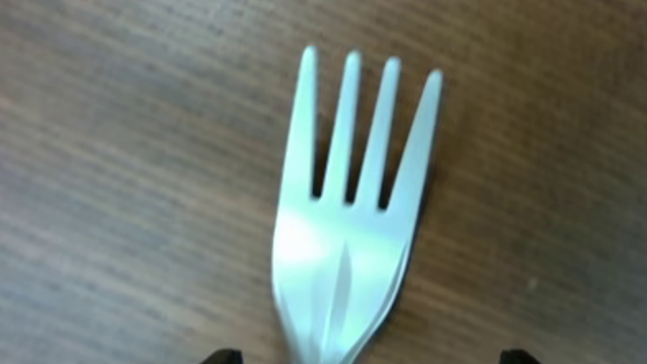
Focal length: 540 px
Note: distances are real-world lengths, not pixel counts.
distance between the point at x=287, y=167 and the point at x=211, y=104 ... 1.9 centimeters
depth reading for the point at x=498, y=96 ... 9.9 centimeters
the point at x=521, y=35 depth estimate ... 9.5 centimeters
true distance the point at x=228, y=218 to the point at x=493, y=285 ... 5.6 centimeters
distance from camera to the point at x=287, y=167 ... 10.5 centimeters
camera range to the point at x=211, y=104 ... 10.6 centimeters
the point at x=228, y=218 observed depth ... 11.1 centimeters
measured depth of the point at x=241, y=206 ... 11.0 centimeters
